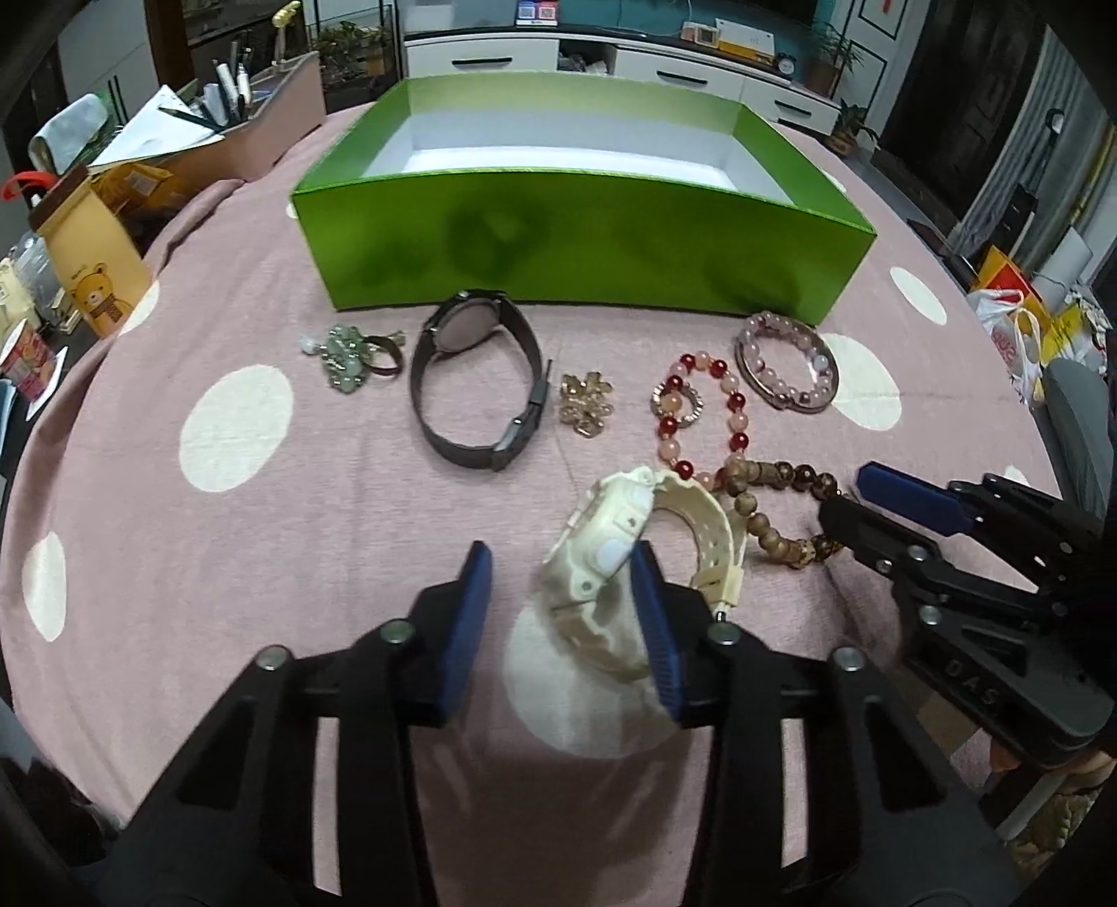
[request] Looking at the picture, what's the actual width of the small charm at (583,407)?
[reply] 1.9 centimeters.
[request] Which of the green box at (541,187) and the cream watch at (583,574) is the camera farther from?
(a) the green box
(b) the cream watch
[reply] a
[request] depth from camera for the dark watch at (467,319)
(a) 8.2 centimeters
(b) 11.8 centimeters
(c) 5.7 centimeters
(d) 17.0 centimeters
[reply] d
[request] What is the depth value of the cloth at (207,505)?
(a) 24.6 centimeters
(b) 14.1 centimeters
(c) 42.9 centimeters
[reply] b
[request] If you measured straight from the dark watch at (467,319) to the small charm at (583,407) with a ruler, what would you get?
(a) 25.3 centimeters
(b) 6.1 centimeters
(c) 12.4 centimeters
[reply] b
